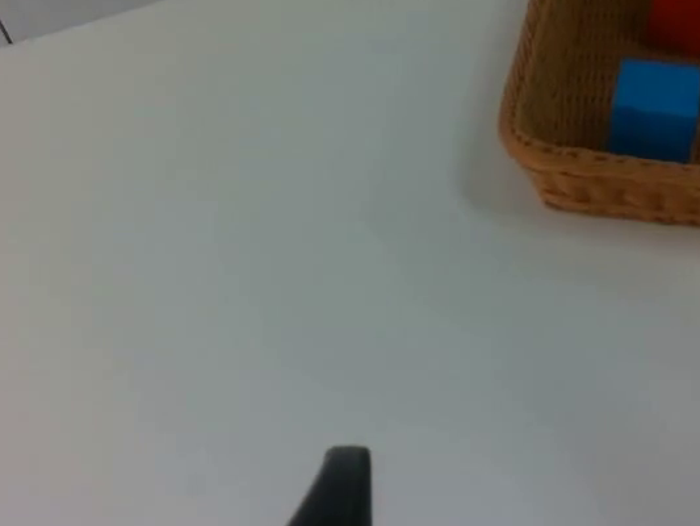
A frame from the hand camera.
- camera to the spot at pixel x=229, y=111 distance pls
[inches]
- The depth is 24.4 inches.
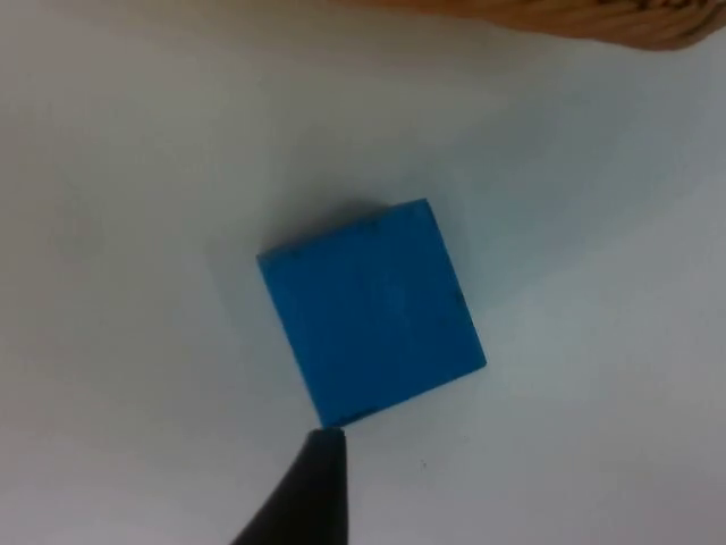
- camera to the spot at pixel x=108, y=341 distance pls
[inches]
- The depth is 8.7 inches.
